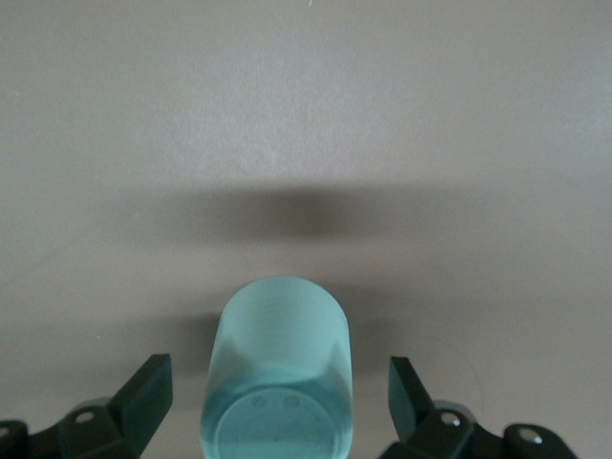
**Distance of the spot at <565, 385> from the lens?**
22.5 centimetres

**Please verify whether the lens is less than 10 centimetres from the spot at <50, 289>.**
No

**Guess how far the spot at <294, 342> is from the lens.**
14.8 centimetres

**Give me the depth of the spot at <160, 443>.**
21.9 centimetres

